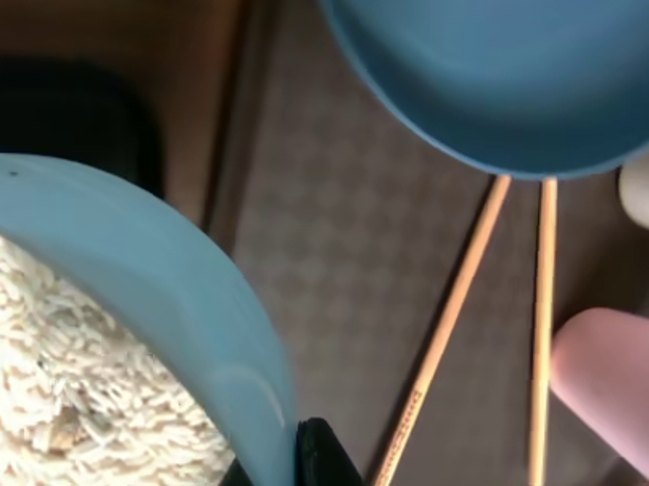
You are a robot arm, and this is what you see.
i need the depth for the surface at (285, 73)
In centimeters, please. 21.5 centimeters.
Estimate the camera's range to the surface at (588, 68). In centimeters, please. 24.4 centimeters.
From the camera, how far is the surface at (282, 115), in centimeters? 21.9 centimeters.
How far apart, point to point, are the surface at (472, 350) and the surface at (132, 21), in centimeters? 22.4 centimeters.
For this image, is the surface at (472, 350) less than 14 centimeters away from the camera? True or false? False.
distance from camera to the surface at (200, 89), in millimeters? 206 millimeters.
